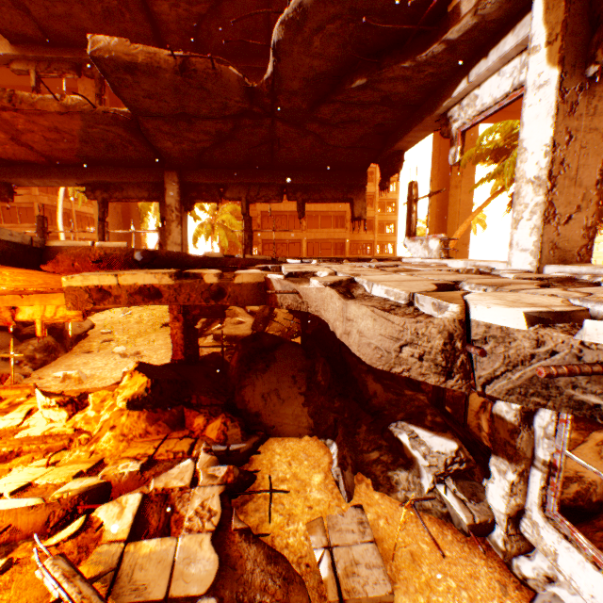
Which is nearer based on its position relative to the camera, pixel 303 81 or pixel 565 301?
pixel 565 301

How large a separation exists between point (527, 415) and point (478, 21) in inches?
170

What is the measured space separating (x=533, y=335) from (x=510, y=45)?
13.0ft

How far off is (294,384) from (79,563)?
12.4 feet

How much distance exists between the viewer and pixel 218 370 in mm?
7504

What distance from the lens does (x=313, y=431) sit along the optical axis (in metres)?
5.36

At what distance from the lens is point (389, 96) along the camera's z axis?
4.90 meters

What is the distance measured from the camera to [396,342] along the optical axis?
1440 mm

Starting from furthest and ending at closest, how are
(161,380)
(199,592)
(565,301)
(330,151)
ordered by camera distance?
(330,151), (161,380), (199,592), (565,301)

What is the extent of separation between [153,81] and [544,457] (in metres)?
7.02

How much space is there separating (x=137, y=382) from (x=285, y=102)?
5.50 m

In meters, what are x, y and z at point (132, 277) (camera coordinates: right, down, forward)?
(-1.72, -0.24, 3.07)

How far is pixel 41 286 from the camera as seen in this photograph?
560 cm

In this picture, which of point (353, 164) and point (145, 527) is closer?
point (145, 527)

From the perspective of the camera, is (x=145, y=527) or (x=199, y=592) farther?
(x=145, y=527)

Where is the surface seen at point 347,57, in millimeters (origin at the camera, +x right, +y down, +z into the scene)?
(647, -3462, 4270)

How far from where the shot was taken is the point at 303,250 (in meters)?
33.8

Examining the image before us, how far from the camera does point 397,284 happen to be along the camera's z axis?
1993 mm

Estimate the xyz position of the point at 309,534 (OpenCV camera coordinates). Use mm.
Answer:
(96, 2802, 3623)

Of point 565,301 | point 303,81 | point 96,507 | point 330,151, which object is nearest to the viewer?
point 565,301

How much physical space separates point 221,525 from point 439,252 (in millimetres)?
5005

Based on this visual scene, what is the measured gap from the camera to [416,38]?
3916 millimetres

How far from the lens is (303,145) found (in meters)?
6.61
